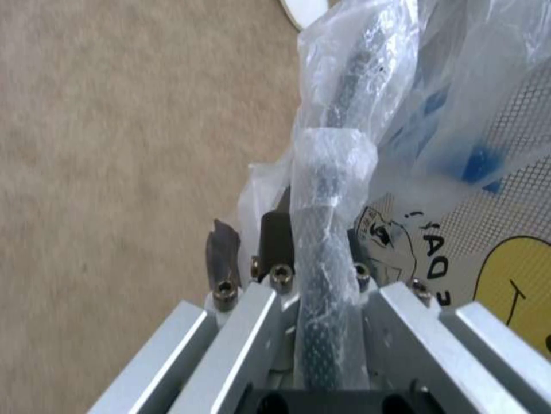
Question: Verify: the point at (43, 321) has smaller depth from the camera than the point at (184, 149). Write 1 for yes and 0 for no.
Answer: 1

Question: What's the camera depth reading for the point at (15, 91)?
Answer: 45.1 centimetres

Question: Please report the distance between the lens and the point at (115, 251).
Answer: 41.8 centimetres

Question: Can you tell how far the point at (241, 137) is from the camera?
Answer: 53.8 centimetres

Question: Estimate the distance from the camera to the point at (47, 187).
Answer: 41.7 centimetres

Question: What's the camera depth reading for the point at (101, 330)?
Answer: 38.0 centimetres

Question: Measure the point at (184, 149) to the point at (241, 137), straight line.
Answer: 10.8 centimetres

